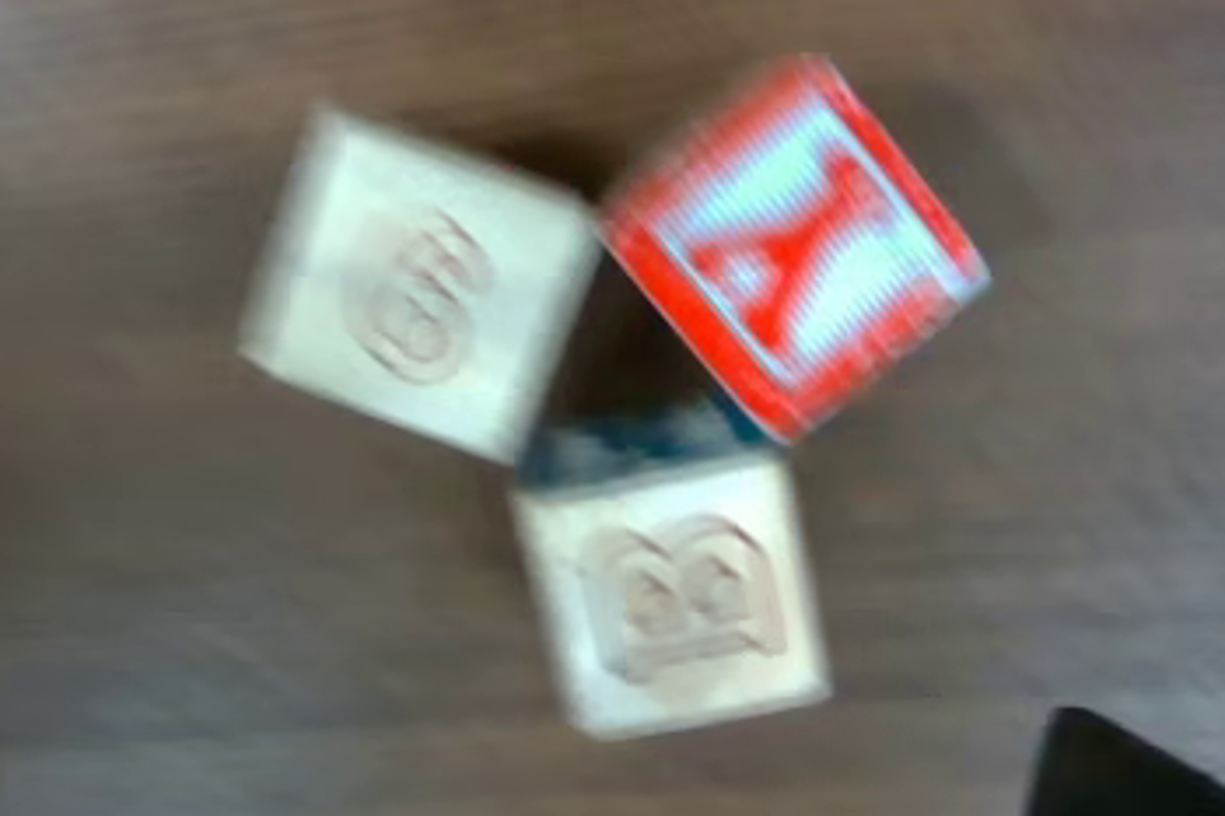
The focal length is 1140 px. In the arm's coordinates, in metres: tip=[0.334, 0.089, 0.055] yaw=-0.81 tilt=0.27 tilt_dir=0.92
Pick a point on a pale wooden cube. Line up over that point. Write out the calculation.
Pale wooden cube: at (659, 527)
Where the gripper would land: (517, 599)
Offset right in the image ≈ 0.015 m
Offset up in the image ≈ 0.009 m
Image right, in the arm's axes = (cos(yaw), sin(yaw)) = (cos(-0.81), sin(-0.81)) = (0.689, -0.724)
Image up, in the arm's axes = (-sin(yaw), cos(yaw)) = (0.724, 0.689)
Move = offset right × image right + offset up × image up = 0.015 × (0.689, -0.724) + 0.009 × (0.724, 0.689) = (0.017, -0.005) m
Goal = tip + move = (0.334, 0.089) + (0.017, -0.005) = (0.351, 0.084) m
Distance to move = √(0.017² + (-0.005)²) = 0.018 m
Already lined up (within 0.02 m)? 0.018 < 0.02, so yes
